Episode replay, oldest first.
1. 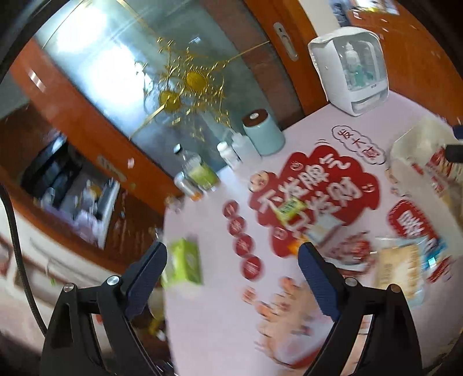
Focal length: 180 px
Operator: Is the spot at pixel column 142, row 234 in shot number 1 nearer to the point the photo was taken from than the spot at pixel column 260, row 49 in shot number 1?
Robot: nope
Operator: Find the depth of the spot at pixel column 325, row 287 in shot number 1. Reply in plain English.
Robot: The spot at pixel column 325, row 287 in shot number 1 appears at a camera distance of 7.0 cm.
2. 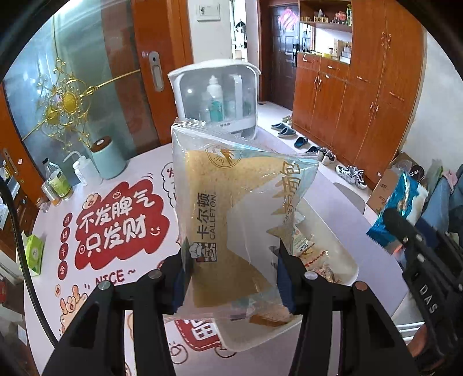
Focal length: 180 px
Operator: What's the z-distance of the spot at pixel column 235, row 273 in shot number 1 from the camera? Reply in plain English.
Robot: The camera is separated from the spot at pixel column 235, row 273 in shot number 1 by 39.9 cm.
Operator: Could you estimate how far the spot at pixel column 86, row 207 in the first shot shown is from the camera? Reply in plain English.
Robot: Along the camera's viewing axis, the spot at pixel column 86, row 207 in the first shot shown is 111.1 cm out.
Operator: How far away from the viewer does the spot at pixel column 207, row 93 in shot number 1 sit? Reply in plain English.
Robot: The distance from the camera to the spot at pixel column 207, row 93 in shot number 1 is 49.3 cm.
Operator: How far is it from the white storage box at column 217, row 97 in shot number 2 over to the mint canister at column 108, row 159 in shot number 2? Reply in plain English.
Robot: The white storage box at column 217, row 97 in shot number 2 and the mint canister at column 108, row 159 in shot number 2 are 40.8 cm apart.
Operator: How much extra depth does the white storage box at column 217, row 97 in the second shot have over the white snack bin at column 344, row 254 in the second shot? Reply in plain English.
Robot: Along the optical axis, the white storage box at column 217, row 97 in the second shot is offset behind the white snack bin at column 344, row 254 in the second shot by 24.2 cm.
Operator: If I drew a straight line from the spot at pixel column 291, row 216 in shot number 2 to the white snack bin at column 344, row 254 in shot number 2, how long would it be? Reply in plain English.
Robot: The actual distance between the spot at pixel column 291, row 216 in shot number 2 and the white snack bin at column 344, row 254 in shot number 2 is close to 21.5 cm.
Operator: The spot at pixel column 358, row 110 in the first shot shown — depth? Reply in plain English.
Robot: Measured from the camera, the spot at pixel column 358, row 110 in the first shot shown is 43.0 cm away.
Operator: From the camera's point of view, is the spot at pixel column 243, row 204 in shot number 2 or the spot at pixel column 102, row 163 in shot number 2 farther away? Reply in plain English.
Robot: In terms of distance to the camera, between the spot at pixel column 102, row 163 in shot number 2 and the spot at pixel column 243, row 204 in shot number 2 the larger belongs to the spot at pixel column 102, row 163 in shot number 2.
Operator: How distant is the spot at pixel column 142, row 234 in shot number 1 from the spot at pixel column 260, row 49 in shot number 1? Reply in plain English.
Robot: Measured point to point, the spot at pixel column 260, row 49 in shot number 1 and the spot at pixel column 142, row 234 in shot number 1 are 155.2 cm apart.
